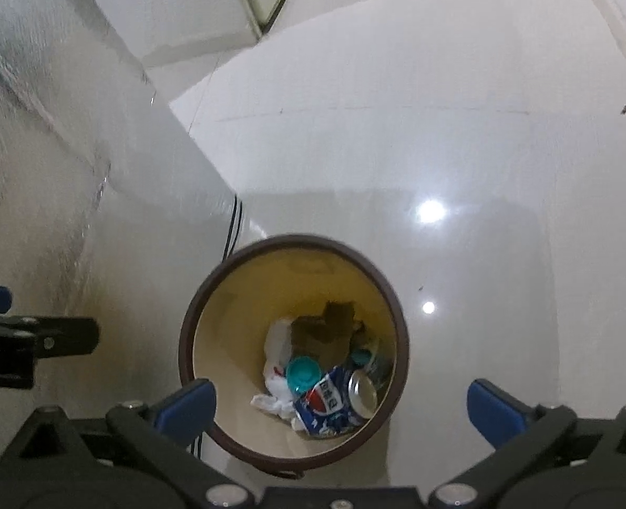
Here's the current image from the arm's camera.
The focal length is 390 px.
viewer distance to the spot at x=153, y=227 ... 0.50 m.
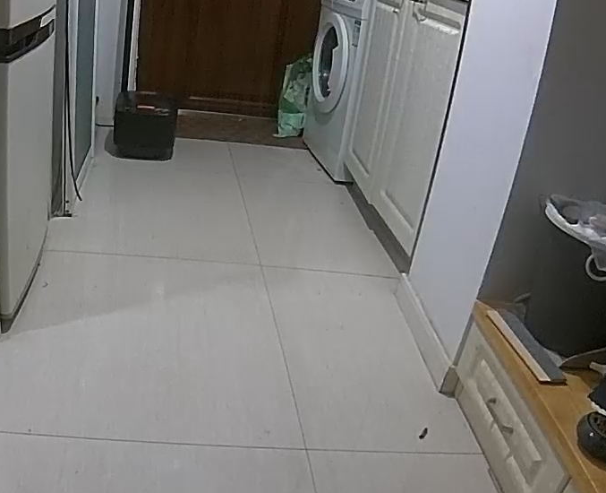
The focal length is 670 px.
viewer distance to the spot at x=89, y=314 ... 1.60 m.
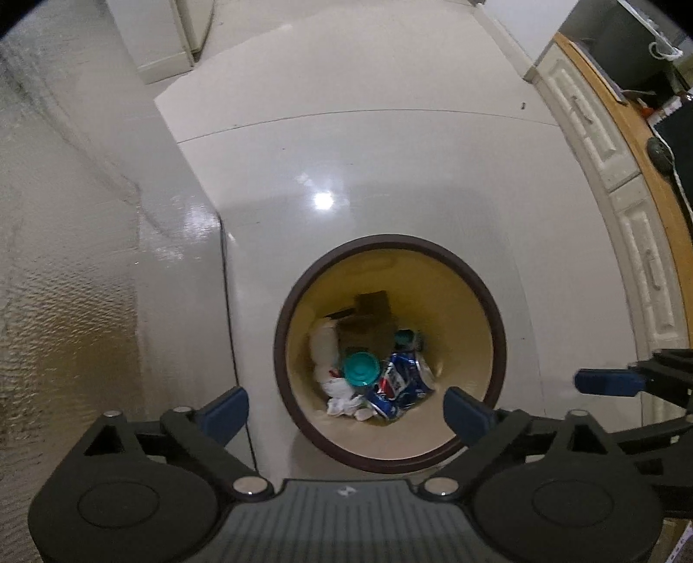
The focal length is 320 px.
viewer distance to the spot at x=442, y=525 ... 0.05 m.
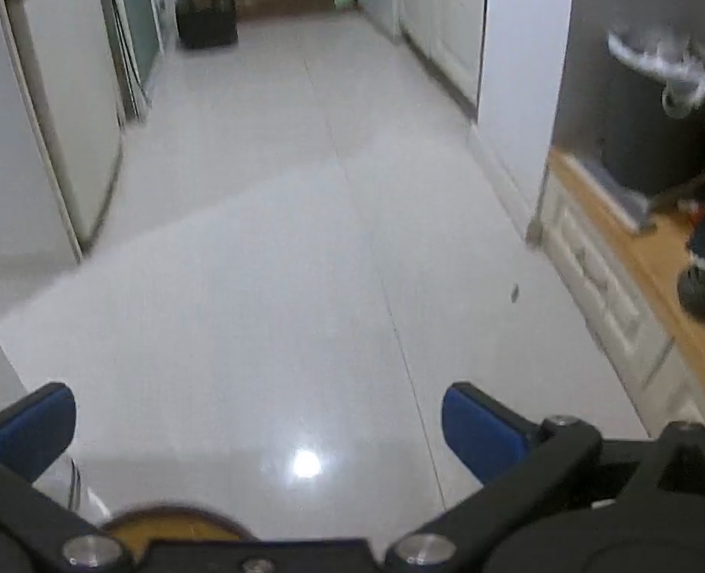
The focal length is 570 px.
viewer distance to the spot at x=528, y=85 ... 1.19 m.
